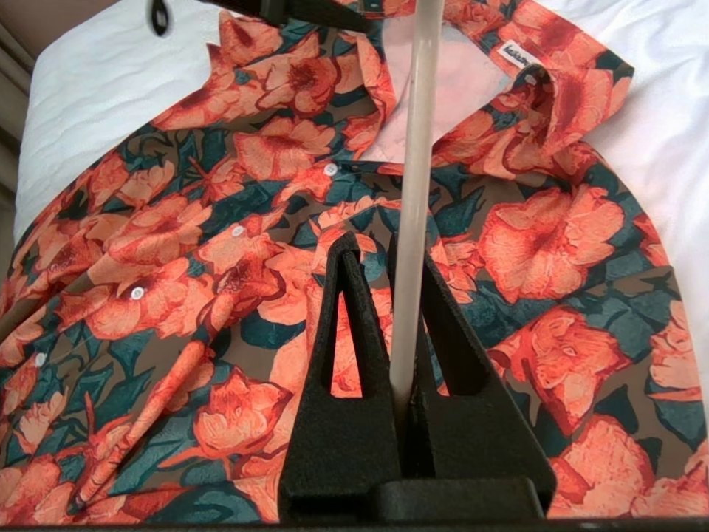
### If you stretched a string from the spot at pixel column 351, row 81 straight to the spot at pixel column 381, row 200, how long would it be? In inches, please.
7.0 inches

### Which is closer to where the photo was taken from, the spot at pixel column 351, row 81 or the spot at pixel column 381, row 200?
the spot at pixel column 381, row 200

### Camera-wise, the spot at pixel column 132, row 307 or the spot at pixel column 668, row 467, which is closer?
the spot at pixel column 668, row 467

### Does the spot at pixel column 567, row 483 fall at a range of less than 4 inches from the camera? Yes or no?
no

### How much distance separates the camera from the spot at pixel column 289, row 86? In inches, please.
20.6 inches

### Depth to the spot at pixel column 607, row 397, please. In inches, please.
10.4 inches

### Find the distance between the spot at pixel column 607, row 397 and the spot at pixel column 132, row 307. In inches, please.
14.8 inches

